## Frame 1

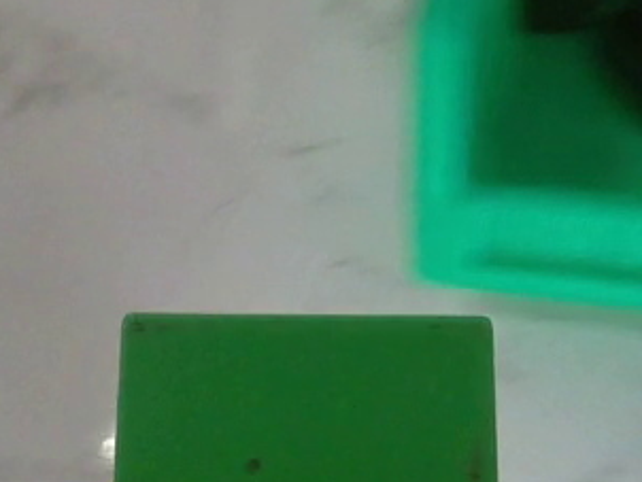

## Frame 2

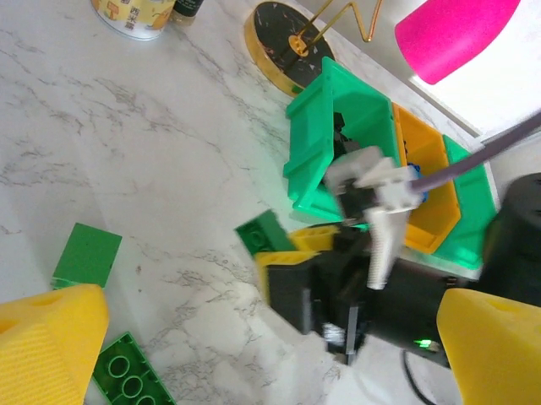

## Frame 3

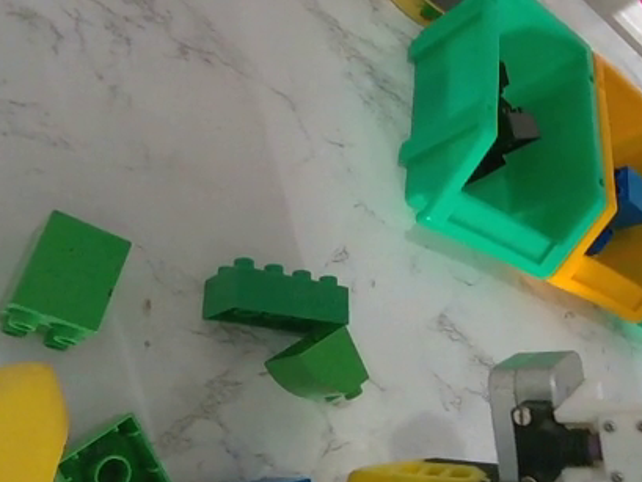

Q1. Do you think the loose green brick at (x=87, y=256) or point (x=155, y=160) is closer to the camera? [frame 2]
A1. The loose green brick at (x=87, y=256)

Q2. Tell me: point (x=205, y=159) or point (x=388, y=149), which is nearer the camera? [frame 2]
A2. Point (x=205, y=159)

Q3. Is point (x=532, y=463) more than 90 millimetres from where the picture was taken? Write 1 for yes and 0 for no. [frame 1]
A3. 1

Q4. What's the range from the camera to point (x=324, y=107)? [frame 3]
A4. 376 millimetres

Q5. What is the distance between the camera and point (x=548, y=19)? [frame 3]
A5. 420 millimetres

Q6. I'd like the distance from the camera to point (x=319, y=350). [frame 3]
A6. 289 millimetres

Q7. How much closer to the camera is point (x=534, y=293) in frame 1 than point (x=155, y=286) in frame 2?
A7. 61 millimetres

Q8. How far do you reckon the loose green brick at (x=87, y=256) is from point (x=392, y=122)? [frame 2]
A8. 371 millimetres

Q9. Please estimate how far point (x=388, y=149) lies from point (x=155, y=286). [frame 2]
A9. 310 millimetres

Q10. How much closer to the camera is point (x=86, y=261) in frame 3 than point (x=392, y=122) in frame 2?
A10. 184 millimetres

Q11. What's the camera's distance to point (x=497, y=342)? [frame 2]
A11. 75 millimetres

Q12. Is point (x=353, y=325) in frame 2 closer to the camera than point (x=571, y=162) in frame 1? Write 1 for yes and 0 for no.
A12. 1

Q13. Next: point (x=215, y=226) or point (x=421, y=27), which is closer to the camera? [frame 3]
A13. Point (x=215, y=226)

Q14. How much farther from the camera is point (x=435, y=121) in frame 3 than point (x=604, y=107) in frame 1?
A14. 157 millimetres

